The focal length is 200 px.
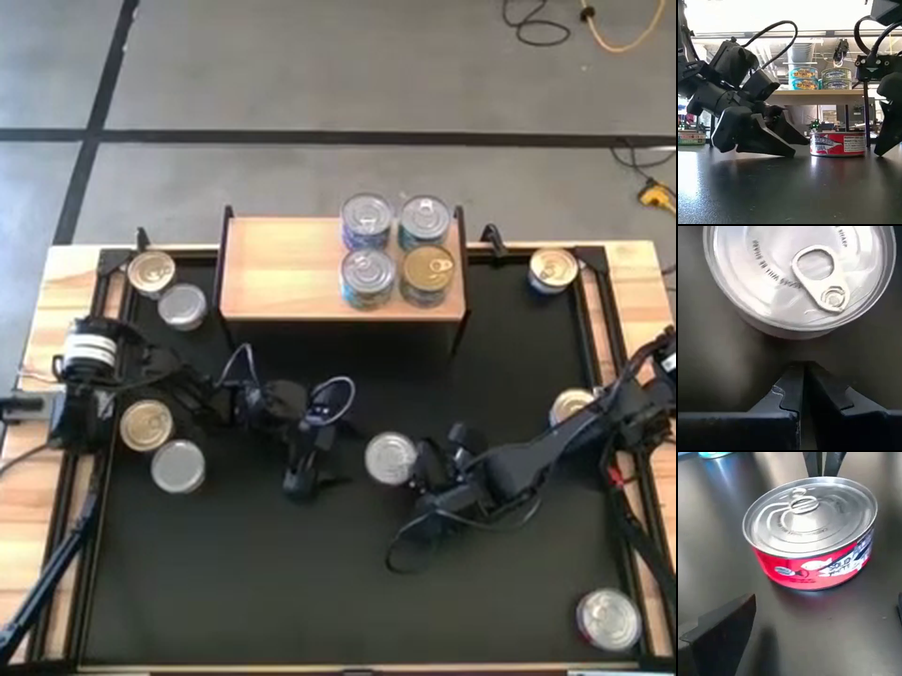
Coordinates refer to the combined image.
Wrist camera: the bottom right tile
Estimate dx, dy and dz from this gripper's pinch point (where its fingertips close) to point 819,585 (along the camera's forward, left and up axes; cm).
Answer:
(1.3, 0.3, 0.7)

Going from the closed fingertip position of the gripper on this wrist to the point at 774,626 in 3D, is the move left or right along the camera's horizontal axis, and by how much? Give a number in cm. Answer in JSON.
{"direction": "left", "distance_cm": 3.0}

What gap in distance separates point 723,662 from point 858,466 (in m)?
0.230

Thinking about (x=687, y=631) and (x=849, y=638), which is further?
(x=849, y=638)

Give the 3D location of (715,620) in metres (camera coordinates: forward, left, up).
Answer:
(0.075, 0.027, -0.021)

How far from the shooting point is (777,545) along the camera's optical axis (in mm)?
112

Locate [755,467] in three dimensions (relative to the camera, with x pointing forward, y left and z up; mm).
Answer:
(281, 46, 132)

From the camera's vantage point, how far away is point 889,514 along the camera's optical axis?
0.513 ft

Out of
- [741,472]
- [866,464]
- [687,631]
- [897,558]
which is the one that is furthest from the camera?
[741,472]

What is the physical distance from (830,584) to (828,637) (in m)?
0.031

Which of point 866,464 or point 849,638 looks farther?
point 866,464

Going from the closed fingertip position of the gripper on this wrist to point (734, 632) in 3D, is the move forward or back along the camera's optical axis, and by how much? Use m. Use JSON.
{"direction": "back", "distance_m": 0.025}

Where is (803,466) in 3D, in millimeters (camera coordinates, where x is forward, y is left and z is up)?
(251, -18, 122)

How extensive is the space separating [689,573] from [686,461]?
278 millimetres

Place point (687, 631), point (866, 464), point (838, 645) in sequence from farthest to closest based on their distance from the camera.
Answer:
point (866, 464) > point (838, 645) > point (687, 631)

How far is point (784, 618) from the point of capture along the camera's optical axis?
0.120m

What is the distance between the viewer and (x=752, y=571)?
152 millimetres

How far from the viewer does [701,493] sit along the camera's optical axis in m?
0.258

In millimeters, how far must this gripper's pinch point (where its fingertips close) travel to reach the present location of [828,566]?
19

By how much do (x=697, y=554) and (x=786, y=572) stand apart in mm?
101

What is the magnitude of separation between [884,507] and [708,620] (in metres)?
0.157

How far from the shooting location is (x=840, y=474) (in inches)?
8.56

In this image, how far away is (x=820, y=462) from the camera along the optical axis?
174 mm

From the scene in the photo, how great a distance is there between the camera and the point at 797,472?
24.4 centimetres

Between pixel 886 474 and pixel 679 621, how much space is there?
0.730ft

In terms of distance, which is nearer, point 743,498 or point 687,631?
point 687,631

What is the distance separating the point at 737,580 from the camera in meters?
0.149
